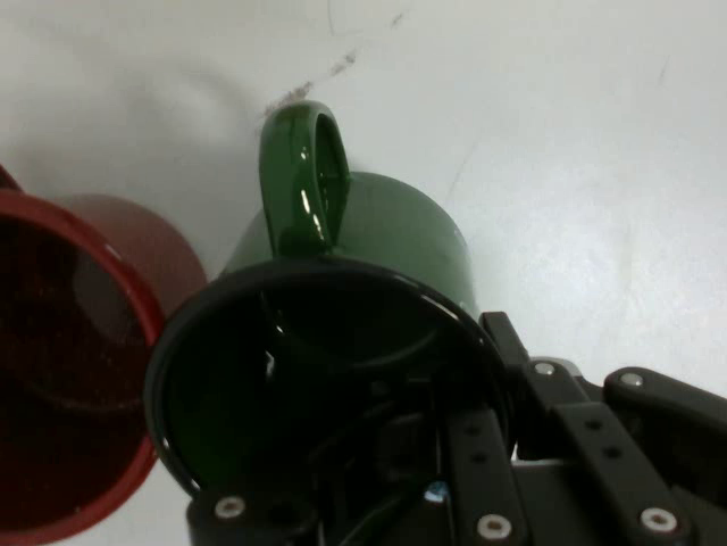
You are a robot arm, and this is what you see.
Q1. Estimate the extra distance from the camera to the spot at pixel (556, 188) compared with the spot at pixel (553, 496). In cm, please.
A1. 17.2

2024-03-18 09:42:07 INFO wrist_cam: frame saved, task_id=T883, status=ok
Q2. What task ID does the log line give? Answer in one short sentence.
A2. The task ID is T883.

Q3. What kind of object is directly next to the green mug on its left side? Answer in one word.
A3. Mug

Q4. How much distance separates the camera from the spot at pixel (563, 61) in cm?
A4. 27.5

Q5. I'd like the distance from the camera to the red mug @ (68, 375). In cm, please.
A5. 28.1

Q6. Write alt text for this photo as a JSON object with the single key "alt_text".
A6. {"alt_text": "A black robotic gripper reaching a green mug beside a red mug on a scuffed white surface"}

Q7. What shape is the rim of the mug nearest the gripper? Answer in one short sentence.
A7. The rim is round.

Q8. Using depth, how far is the spot at pixel (563, 61) from the red mug @ (68, 375) in cm?
A8. 23.5

